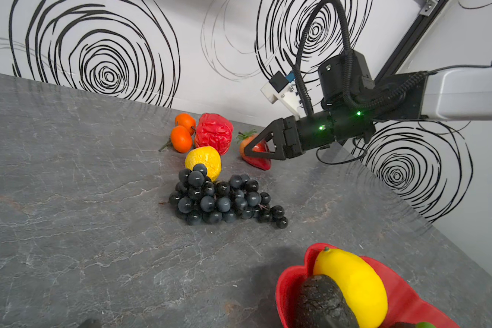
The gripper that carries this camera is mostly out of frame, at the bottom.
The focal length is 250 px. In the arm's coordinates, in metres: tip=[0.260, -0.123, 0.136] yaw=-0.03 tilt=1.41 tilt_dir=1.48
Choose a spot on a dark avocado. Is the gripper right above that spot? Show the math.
Dark avocado: pixel (321, 301)
Spot straight below the gripper: below the picture
Offset right in the picture ≈ 0.131 m
Offset up in the picture ≈ 0.074 m
Picture right, in the arm's axes = (cos(yaw), sin(yaw)) = (cos(-0.03), sin(-0.03)) = (1.000, -0.030)
Picture up, in the arm's axes = (-sin(yaw), cos(yaw)) = (0.030, 1.000)
Move = offset right · picture right + offset up · picture up = 0.131 · (1.000, -0.030) + 0.074 · (0.030, 1.000) = (0.133, 0.070) m
Target = tip + move = (0.260, -0.123) + (0.133, 0.070) = (0.393, -0.053) m
Length of the move = √(0.133² + 0.070²) = 0.150 m
Lined up (within 0.02 m)? 0.150 ≥ 0.02, so no
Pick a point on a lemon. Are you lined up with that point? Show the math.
Lemon: pixel (349, 270)
Spot straight below the gripper: below the picture
Offset right in the picture ≈ 0.174 m
Offset up in the picture ≈ 0.109 m
Picture right, in the arm's axes = (cos(yaw), sin(yaw)) = (cos(-0.03), sin(-0.03)) = (1.000, -0.030)
Picture up, in the arm's axes = (-sin(yaw), cos(yaw)) = (0.030, 1.000)
Move = offset right · picture right + offset up · picture up = 0.174 · (1.000, -0.030) + 0.109 · (0.030, 1.000) = (0.177, 0.104) m
Target = tip + move = (0.260, -0.123) + (0.177, 0.104) = (0.437, -0.019) m
Length of the move = √(0.177² + 0.104²) = 0.205 m
Lined up (within 0.02 m)? 0.205 ≥ 0.02, so no
